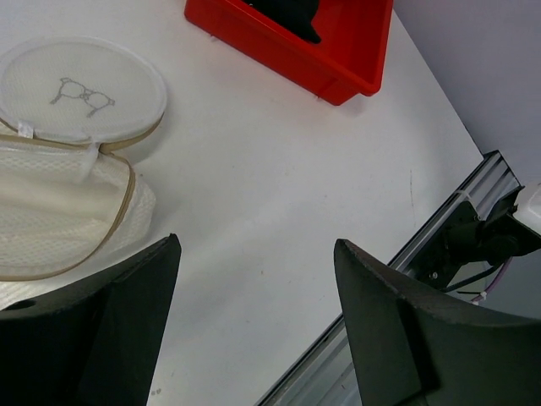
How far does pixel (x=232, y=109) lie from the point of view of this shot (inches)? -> 17.3 inches
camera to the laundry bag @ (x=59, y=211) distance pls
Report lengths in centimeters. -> 32.4 centimeters
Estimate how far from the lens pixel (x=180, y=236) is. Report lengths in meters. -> 0.371 meters
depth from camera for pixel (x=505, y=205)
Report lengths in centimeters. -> 44.9 centimeters
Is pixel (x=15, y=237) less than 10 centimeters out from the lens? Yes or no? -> no
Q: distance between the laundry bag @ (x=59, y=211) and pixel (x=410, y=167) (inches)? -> 20.4 inches
